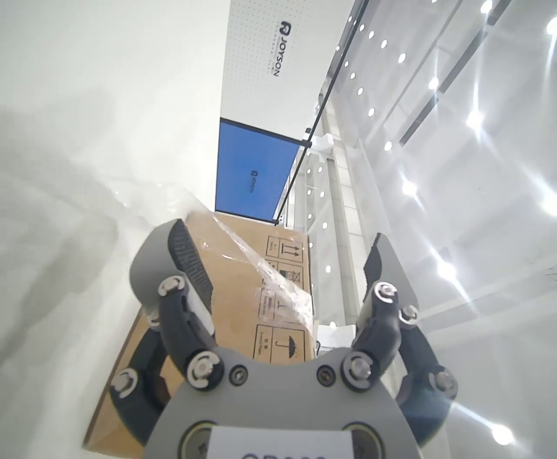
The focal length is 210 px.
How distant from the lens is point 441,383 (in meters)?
0.064

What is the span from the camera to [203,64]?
0.626 ft

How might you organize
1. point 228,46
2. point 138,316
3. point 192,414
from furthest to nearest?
point 228,46 > point 138,316 > point 192,414

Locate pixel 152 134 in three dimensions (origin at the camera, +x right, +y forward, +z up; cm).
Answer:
(-8.9, 13.7, 6.5)

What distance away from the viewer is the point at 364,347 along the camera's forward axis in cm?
6.7

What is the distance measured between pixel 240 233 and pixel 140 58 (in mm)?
190

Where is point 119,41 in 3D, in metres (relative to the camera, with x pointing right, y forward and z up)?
(-0.074, 0.085, 0.084)

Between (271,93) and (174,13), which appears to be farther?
(271,93)

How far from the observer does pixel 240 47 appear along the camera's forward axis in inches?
66.49

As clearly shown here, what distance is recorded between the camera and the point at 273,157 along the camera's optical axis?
8.346ft

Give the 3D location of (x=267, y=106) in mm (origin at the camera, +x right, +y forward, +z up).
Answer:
(-169, 2070, 1247)

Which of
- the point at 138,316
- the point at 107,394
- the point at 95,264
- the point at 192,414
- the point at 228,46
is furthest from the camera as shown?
the point at 228,46

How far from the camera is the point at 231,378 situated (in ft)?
0.195

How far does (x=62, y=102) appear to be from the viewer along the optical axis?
0.068m

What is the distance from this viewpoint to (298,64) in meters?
1.768

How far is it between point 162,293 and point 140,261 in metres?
0.019

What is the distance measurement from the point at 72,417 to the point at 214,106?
31.2 centimetres

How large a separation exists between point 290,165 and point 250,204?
0.933m

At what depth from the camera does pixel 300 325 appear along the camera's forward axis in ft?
0.674

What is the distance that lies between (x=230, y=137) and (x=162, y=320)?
8.516 ft

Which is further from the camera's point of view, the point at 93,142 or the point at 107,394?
the point at 107,394

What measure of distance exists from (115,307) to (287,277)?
159mm
